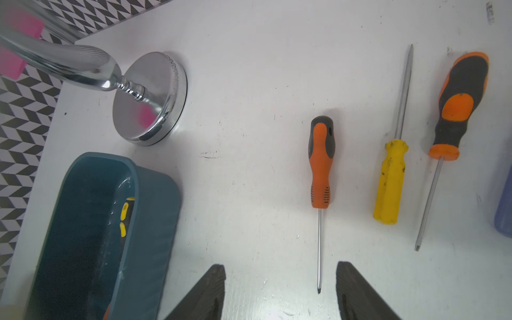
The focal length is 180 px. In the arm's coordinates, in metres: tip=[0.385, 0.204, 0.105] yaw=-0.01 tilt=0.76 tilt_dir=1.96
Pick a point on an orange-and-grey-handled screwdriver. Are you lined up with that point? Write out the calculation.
Orange-and-grey-handled screwdriver: at (320, 149)
Spot straight below the gripper: (306, 242)
Gap right in the picture ~ 0.021 m
Gap up in the picture ~ 0.081 m
Picture right, in the arm's axes = (cos(yaw), sin(yaw)) = (cos(-0.01), sin(-0.01)) = (1.000, -0.010)
Picture up, in the arm's axes = (-sin(yaw), cos(yaw)) = (0.010, 1.000)
Move = gap right * picture right + gap up * picture up = 0.021 * (1.000, -0.010) + 0.081 * (0.010, 1.000) = (0.022, 0.081) m
Goal = tip + move = (0.385, 0.204) + (0.022, 0.081) = (0.407, 0.285) m
Distance to move = sqrt(0.022**2 + 0.081**2) = 0.084 m
Lined up (within 0.02 m)? 0.084 >= 0.02, so no
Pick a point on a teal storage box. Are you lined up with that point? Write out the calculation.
Teal storage box: at (93, 274)
Spot straight below the gripper: (306, 242)
Gap right in the picture ~ -0.324 m
Gap up in the picture ~ -0.060 m
Picture right, in the arm's axes = (cos(yaw), sin(yaw)) = (cos(-0.01), sin(-0.01)) = (1.000, -0.010)
Picture up, in the arm's axes = (-sin(yaw), cos(yaw)) = (0.010, 1.000)
Move = gap right * picture right + gap up * picture up = -0.324 * (1.000, -0.010) + (-0.060) * (0.010, 1.000) = (-0.325, -0.057) m
Goal = tip + move = (0.385, 0.204) + (-0.325, -0.057) = (0.060, 0.147) m
Distance to move = sqrt((-0.325)**2 + (-0.057)**2) = 0.330 m
Lined up (within 0.02 m)? 0.330 >= 0.02, so no
